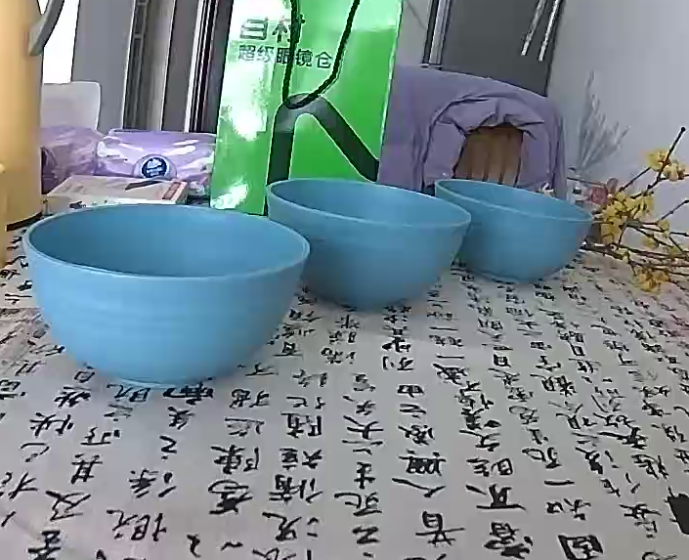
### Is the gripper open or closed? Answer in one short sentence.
The photo doesn't show the gripper clearly enough to tell.

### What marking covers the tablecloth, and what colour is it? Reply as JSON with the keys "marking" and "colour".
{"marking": "Chinese calligraphy", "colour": "black"}

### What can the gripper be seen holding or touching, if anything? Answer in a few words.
Nothing that can be seen

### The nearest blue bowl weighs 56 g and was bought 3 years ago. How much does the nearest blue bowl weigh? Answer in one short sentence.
The nearest blue bowl weighs 56 g.

### Could you estimate how far the spot at (64, 539) is from the camera in inches?
9.3 in.

### the calligraphy cloth near (373, 471) further than 20 in from cam
Write 1 for yes and 0 for no.
0

